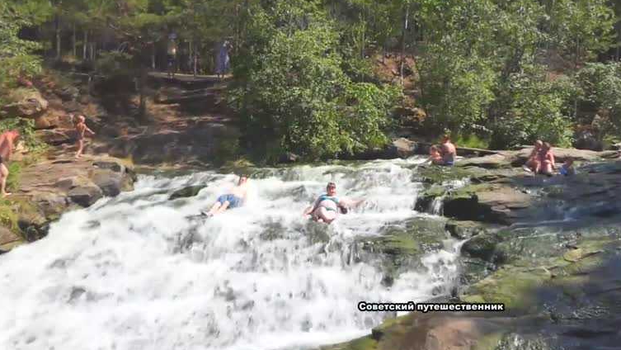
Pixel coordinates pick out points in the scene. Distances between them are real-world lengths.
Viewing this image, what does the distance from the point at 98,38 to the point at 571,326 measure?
79.3ft

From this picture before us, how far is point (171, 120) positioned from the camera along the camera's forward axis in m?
22.5

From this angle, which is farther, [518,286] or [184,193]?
[184,193]

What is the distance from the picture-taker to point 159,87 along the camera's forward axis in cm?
2545

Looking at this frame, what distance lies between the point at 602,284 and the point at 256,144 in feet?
45.7

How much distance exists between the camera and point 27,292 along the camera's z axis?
857 cm

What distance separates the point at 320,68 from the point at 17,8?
10.1m

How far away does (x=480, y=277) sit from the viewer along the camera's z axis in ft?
25.8

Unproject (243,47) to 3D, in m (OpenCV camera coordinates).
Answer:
(-2.38, -4.55, 19.77)

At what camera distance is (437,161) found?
14652mm

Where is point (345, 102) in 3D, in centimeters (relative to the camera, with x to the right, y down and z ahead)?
(122, -253, 1942)

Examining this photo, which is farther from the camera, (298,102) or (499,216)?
(298,102)

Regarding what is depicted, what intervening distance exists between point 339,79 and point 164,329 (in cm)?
1309

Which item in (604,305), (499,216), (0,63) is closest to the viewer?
(604,305)

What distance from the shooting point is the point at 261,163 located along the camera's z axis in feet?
58.6

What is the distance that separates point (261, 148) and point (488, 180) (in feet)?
28.9

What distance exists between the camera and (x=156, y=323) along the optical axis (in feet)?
24.9

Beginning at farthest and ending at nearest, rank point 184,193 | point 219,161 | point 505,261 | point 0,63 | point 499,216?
point 219,161
point 0,63
point 184,193
point 499,216
point 505,261

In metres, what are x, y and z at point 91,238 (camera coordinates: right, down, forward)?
(-3.99, 1.15, 10.09)

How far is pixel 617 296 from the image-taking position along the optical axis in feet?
20.0

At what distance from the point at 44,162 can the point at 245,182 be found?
6032 mm

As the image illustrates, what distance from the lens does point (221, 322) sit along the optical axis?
7.46 metres

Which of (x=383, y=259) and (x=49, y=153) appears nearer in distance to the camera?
(x=383, y=259)
